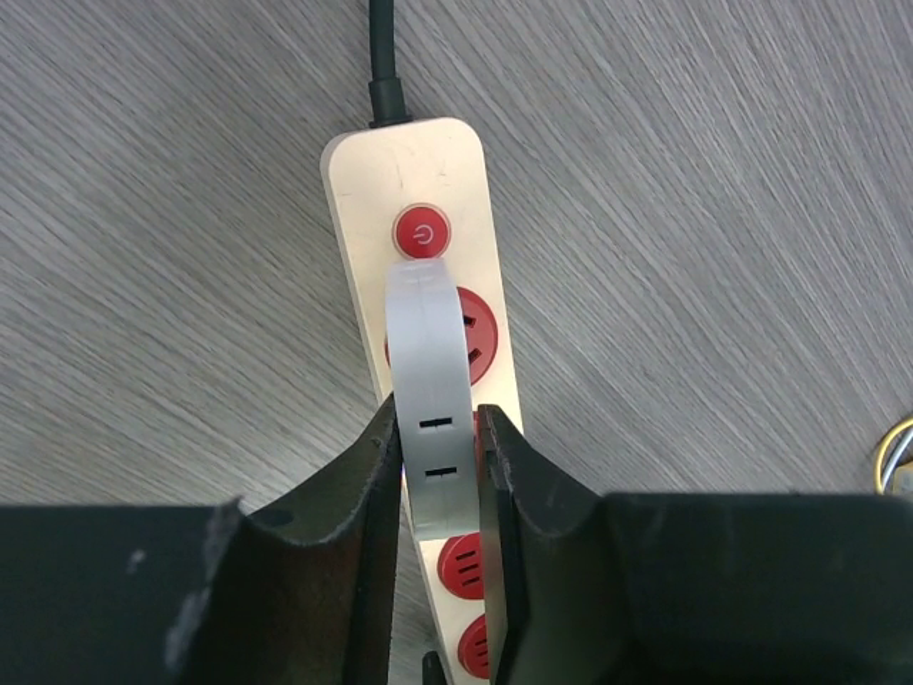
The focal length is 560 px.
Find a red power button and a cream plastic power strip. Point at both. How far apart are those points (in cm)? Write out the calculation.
Red power button: at (422, 229), depth ≈ 16.4 cm
Cream plastic power strip: at (394, 179), depth ≈ 15.8 cm
Difference across the image ≈ 1.5 cm
Depth difference = 16.4 − 15.8 = 0.6 cm
Distance = √(difference across the image² + depth difference²) = √(1.5² + 0.6²) = 1.6 cm
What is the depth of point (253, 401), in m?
0.196
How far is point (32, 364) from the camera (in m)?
0.173
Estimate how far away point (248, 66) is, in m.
0.165
